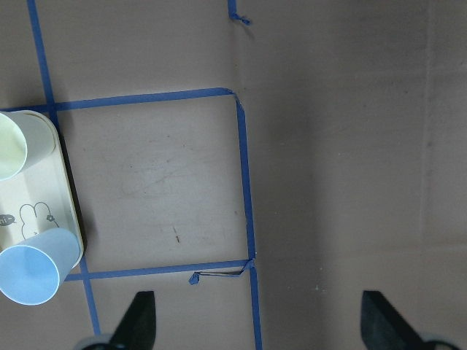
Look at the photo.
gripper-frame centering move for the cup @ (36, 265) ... left by 28.0 centimeters / down by 9.4 centimeters
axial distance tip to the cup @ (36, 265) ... 27.9 centimeters
